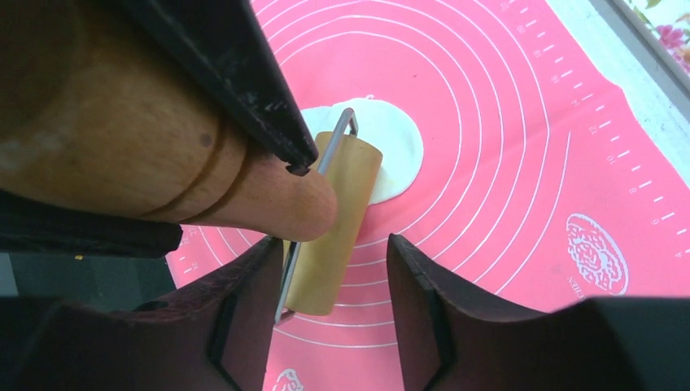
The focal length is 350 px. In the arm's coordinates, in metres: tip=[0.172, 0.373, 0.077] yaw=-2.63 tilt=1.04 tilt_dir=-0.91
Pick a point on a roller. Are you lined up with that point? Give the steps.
Roller: pixel (324, 254)
Going straight down, the gripper lands at: (335, 237)
Offset right in the picture ≈ -0.014 m
Offset up in the picture ≈ -0.007 m
Picture right, in the arm's axes = (cos(yaw), sin(yaw)) = (cos(-2.63), sin(-2.63)) = (-0.872, -0.490)
Picture up, in the arm's axes = (-sin(yaw), cos(yaw)) = (0.490, -0.872)
Move = offset right × picture right + offset up × picture up = -0.014 × (-0.872, -0.490) + (-0.007) × (0.490, -0.872) = (0.009, 0.013) m
Goal = tip + move = (0.172, 0.373) + (0.009, 0.013) = (0.181, 0.386) m
Distance to move = √(0.009² + 0.013²) = 0.016 m
Lined up (within 0.02 m)? 0.016 < 0.02, so yes
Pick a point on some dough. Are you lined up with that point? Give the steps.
Dough: pixel (389, 130)
Going straight down, the gripper lands at: (335, 237)
Offset right in the picture ≈ 0.015 m
Offset up in the picture ≈ 0.070 m
Picture right, in the arm's axes = (cos(yaw), sin(yaw)) = (cos(-2.63), sin(-2.63)) = (-0.872, -0.490)
Picture up, in the arm's axes = (-sin(yaw), cos(yaw)) = (0.490, -0.872)
Move = offset right × picture right + offset up × picture up = 0.015 × (-0.872, -0.490) + 0.070 × (0.490, -0.872) = (0.021, -0.068) m
Goal = tip + move = (0.172, 0.373) + (0.021, -0.068) = (0.193, 0.305) m
Distance to move = √(0.021² + (-0.068)²) = 0.071 m
Lined up (within 0.02 m)? 0.071 ≥ 0.02, so no
